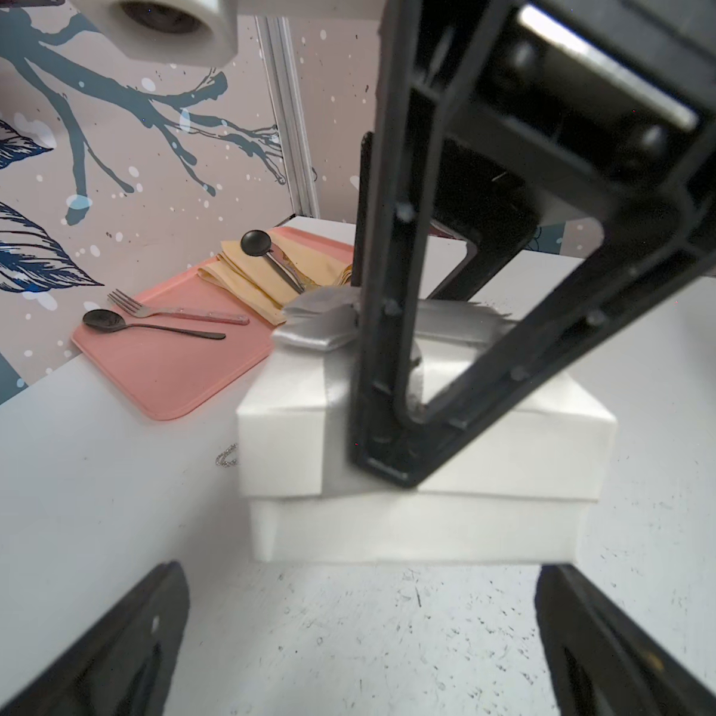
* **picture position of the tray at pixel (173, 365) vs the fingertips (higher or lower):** higher
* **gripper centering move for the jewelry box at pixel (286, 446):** left: 14 millimeters / up: 39 millimeters
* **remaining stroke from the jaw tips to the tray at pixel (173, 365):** 355 millimeters
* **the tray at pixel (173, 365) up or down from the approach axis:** down
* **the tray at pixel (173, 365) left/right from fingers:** left: 221 millimeters
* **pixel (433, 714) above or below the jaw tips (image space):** below
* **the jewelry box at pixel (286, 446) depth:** 76 millimeters
